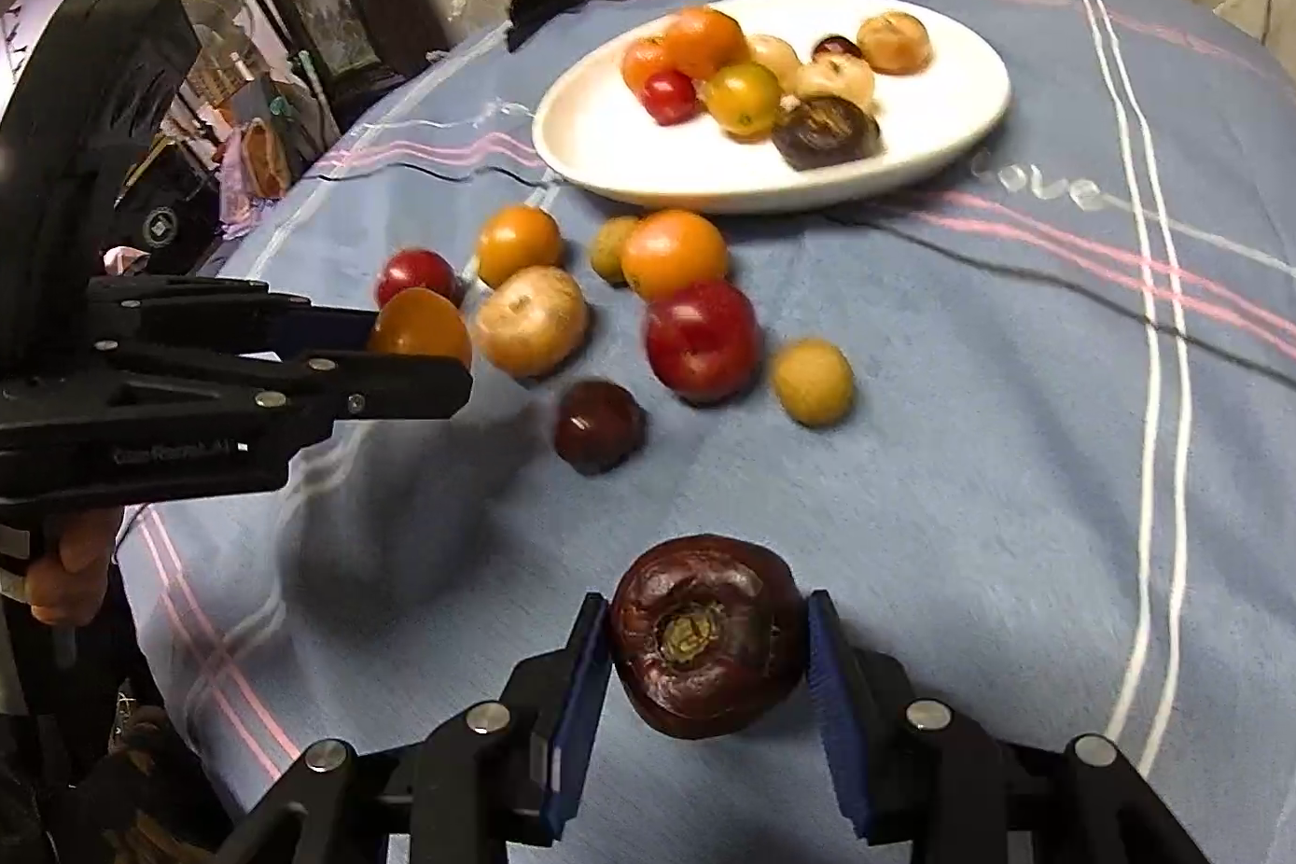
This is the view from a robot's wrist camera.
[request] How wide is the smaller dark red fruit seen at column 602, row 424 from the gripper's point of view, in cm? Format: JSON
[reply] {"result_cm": 3.0}
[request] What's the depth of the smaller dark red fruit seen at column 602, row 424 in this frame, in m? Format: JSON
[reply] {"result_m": 0.178}
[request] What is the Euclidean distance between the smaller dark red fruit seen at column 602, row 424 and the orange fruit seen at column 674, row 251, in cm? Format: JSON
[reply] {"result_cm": 6.9}
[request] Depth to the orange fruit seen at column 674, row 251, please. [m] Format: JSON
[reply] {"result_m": 0.196}
